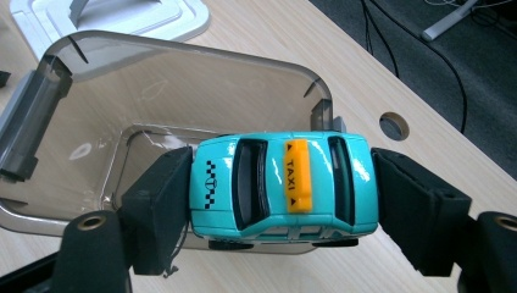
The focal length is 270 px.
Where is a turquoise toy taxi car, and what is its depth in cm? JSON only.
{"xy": [284, 186], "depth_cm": 7.7}
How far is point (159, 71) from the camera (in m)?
0.26
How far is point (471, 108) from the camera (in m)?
1.37
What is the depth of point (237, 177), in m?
0.08
